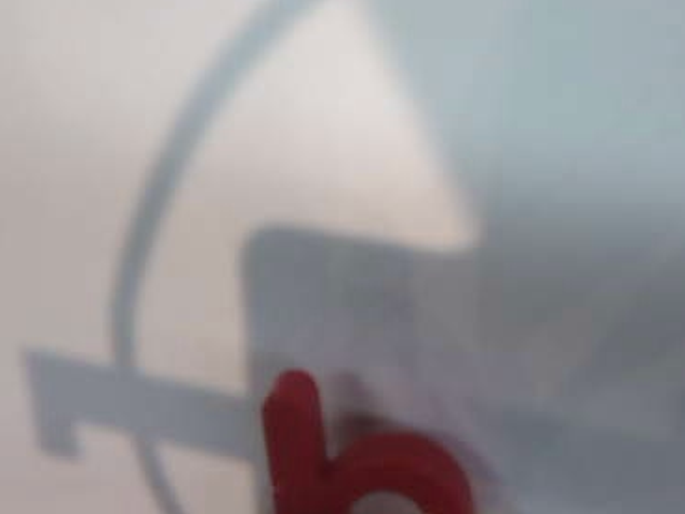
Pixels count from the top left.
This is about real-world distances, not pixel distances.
distance from pixel x=317, y=66 to pixel x=347, y=248:
0.022 metres
viewer distance to pixel x=324, y=99:
0.094 metres
viewer distance to pixel x=302, y=427:
0.096 metres
d(pixel x=324, y=99, pixel x=302, y=427):
0.036 metres
pixel x=347, y=248 range from camera:
0.101 metres
distance from camera to pixel x=317, y=66:
0.093 metres
pixel x=201, y=123 depth:
0.103 metres
